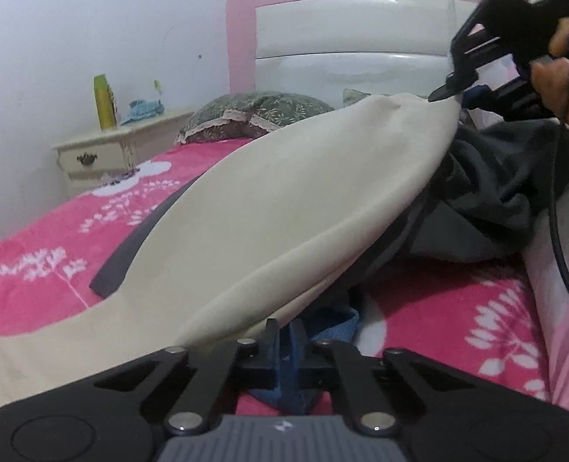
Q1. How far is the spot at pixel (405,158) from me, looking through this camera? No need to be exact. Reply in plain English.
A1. 21 cm, roughly.

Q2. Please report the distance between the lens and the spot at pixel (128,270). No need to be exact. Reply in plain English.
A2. 24 cm, roughly.

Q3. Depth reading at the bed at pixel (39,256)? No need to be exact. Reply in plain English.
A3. Around 35 cm.

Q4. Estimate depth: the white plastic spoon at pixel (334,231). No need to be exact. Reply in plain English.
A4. I don't see the white plastic spoon anywhere in the frame.

